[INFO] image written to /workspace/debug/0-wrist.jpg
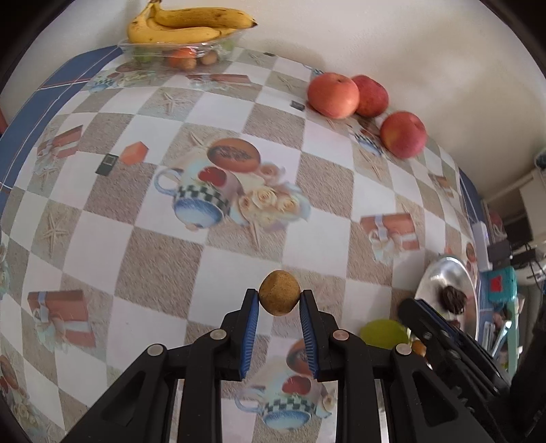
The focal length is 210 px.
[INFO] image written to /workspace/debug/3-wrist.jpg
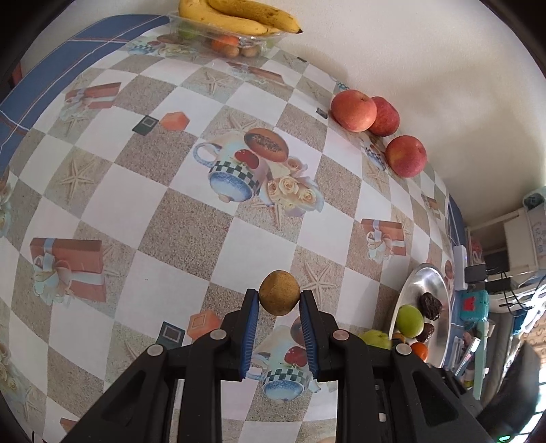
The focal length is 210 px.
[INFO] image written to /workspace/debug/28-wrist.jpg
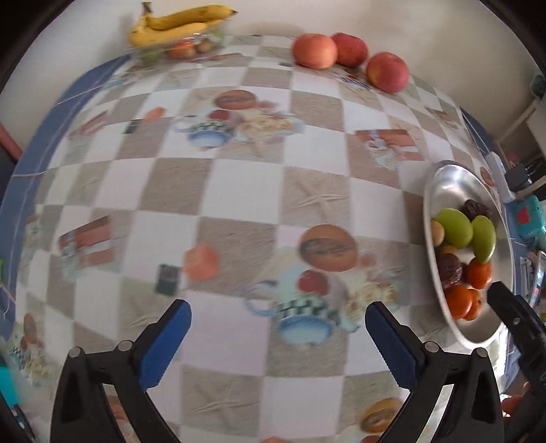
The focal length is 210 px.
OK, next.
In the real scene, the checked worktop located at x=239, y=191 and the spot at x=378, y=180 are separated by 14.2 cm, point to point.
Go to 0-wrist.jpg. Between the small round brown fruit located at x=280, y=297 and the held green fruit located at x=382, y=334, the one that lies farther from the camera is the held green fruit.
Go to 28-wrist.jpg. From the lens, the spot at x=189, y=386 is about 12.6 cm away.
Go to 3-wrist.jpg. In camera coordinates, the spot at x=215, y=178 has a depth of 18.2 cm.
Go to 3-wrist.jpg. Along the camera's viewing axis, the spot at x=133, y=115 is 15.3 cm out.
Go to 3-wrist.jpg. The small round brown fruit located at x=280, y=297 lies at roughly 11.2 cm from the camera.
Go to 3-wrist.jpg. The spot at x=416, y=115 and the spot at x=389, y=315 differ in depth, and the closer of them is the spot at x=389, y=315.
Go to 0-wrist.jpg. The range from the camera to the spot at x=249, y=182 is 18.6 cm.
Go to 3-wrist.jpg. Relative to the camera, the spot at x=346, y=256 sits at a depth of 22.8 cm.
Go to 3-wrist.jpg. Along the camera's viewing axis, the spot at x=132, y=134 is 15.1 cm out.
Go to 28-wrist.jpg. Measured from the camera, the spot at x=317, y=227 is 17.3 cm away.
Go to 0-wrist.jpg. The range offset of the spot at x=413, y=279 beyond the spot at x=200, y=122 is 2.9 cm.
